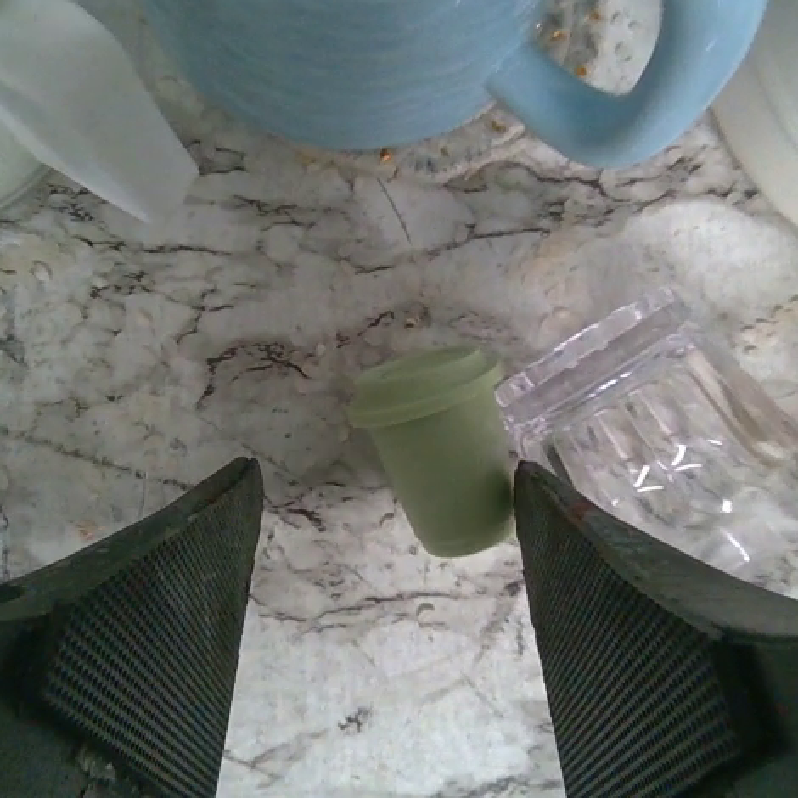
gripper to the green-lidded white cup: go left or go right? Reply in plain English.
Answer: That's right.
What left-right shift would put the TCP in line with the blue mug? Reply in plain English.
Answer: Best guess: 0.2 inches left.
